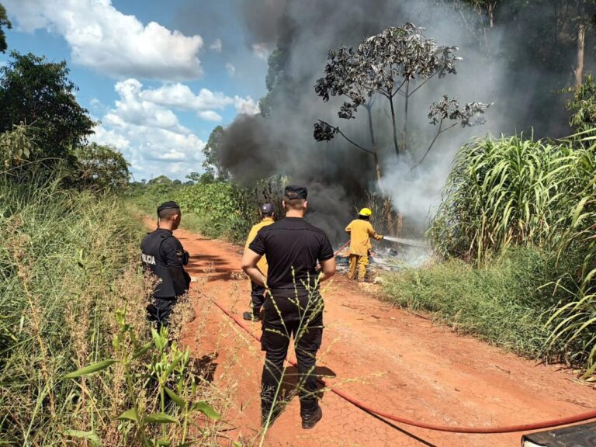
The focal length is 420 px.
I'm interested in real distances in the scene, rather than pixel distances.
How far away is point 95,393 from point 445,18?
14971mm

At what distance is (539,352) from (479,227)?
241cm

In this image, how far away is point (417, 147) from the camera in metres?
12.7

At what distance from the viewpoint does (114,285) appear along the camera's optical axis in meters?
2.55

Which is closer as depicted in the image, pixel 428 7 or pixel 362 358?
pixel 362 358

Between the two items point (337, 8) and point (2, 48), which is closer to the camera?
point (2, 48)

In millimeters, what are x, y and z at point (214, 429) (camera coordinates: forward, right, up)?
(2180, -437, -1079)

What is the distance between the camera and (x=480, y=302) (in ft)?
16.3

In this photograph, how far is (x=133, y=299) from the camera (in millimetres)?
2305

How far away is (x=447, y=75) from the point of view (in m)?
13.0

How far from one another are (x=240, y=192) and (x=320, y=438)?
11507 millimetres

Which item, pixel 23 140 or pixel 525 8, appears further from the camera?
pixel 525 8

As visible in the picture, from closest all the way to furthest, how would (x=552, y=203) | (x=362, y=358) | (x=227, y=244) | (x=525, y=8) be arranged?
(x=362, y=358)
(x=552, y=203)
(x=227, y=244)
(x=525, y=8)

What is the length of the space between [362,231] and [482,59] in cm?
1019

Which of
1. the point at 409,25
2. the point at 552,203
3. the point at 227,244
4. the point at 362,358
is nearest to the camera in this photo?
the point at 362,358

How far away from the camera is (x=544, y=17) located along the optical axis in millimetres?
15055

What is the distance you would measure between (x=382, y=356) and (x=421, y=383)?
0.62 metres

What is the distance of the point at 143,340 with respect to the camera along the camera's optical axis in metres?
2.68

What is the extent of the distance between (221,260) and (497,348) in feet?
21.5

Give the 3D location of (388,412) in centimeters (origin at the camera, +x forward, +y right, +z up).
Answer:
(315, 68, -143)

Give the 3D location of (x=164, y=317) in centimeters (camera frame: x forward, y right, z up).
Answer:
(308, -99, -70)

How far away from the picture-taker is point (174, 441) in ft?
6.89

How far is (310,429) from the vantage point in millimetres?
2881
